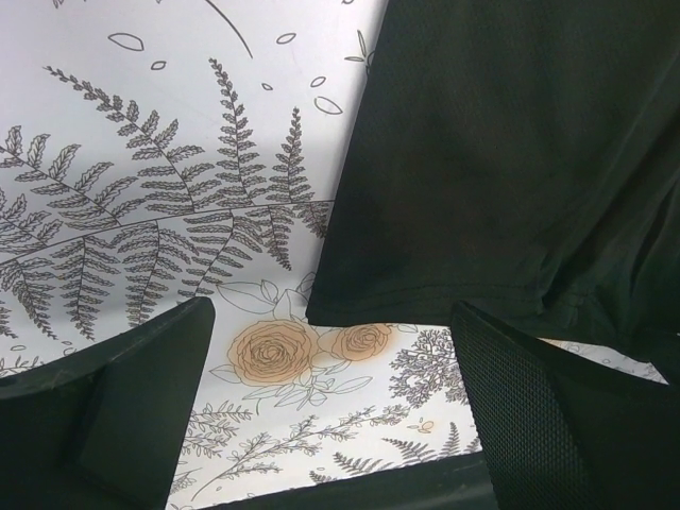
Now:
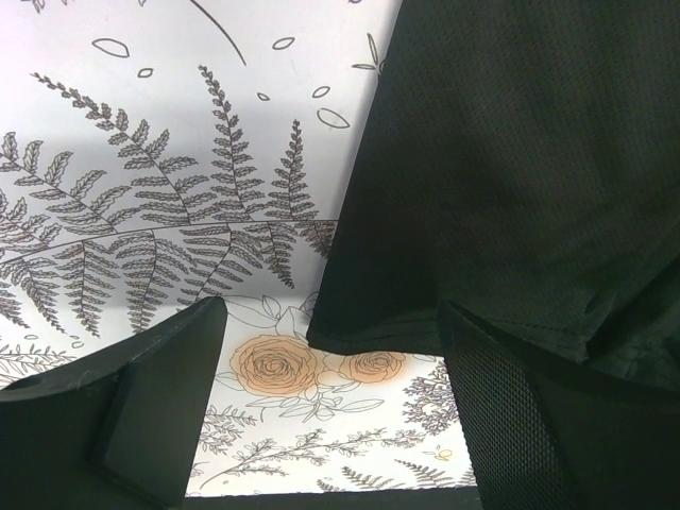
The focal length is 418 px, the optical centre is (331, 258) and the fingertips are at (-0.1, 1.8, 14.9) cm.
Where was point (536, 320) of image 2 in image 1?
[502, 280]
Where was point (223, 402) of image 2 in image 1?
[219, 398]
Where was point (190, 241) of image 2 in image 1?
[194, 230]
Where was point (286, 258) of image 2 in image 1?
[284, 241]
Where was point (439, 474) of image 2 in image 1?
[422, 448]
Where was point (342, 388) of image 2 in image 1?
[334, 369]
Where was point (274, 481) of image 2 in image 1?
[268, 480]
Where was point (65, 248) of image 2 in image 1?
[64, 245]
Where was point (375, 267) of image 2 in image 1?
[366, 242]
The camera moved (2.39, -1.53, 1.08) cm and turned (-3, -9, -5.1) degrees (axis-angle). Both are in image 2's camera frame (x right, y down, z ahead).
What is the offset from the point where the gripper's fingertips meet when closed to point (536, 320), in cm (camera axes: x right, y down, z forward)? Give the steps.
Same point in image 1: (502, 280)
Lens distortion: small
Without the rotation = (502, 280) rotated by (3, 9, 5.1) degrees = (582, 278)
Disparity in x = 582 - 536 = 46 px
Pixels from centre = 582 - 331 = 251 px
Depth = (focal length × move right - pixels from centre × move ahead) / disparity = (418 × 2.39 - 251 × 1.08) / 46 = (999.02 - 271.08) / 46 = 727.94 / 46 = 15.8 cm
Right of the camera = (x - centre x) × depth / focal length = (536 - 331) × 15.8 / 418 = 7.7 cm
Down from the camera = (y - centre y) × depth / focal length = (320 - 258) × 15.8 / 418 = 2.3 cm
Offset = (right, down, depth) - fingertips = (7.7, 2.3, 15.8) - (-0.1, 1.8, 14.9) = (7.8, 0.5, 0.9) cm
Is that point where the fingertips would close? no
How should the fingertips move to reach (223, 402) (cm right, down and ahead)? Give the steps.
Same point in image 1: (219, 398)
Lens distortion: small
Without the rotation = (219, 398) rotated by (3, 9, 5.1) degrees = (278, 363)
Disparity in x = 278 - 223 = 55 px
Pixels from centre = 278 - 331 = -53 px
Depth = (focal length × move right - pixels from centre × move ahead) / disparity = (418 × 2.39 - (-53) × 1.08) / 55 = (999.02 - (-57.24)) / 55 = 1056.26 / 55 = 19.2 cm
Right of the camera = (x - centre x) × depth / focal length = (223 - 331) × 19.2 / 418 = -5.0 cm
Down from the camera = (y - centre y) × depth / focal length = (402 - 258) × 19.2 / 418 = 6.6 cm
Offset = (right, down, depth) - fingertips = (-5.0, 6.6, 19.2) - (-0.1, 1.8, 14.9) = (-4.9, 4.8, 4.3) cm
Is that point where the fingertips would close? no
